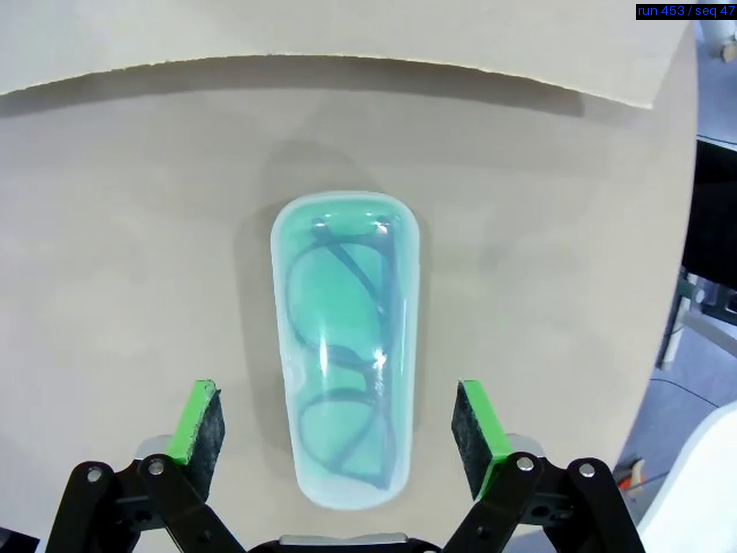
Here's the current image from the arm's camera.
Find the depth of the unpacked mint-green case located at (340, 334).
~19.0 centimetres

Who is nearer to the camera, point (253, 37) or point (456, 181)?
point (253, 37)

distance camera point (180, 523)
~7.2 centimetres

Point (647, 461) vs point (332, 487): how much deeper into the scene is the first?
~139.0 centimetres

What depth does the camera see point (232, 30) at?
~12.0 centimetres

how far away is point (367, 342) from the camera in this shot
~19.4 centimetres

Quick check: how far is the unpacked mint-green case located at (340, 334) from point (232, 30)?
~13.5 centimetres

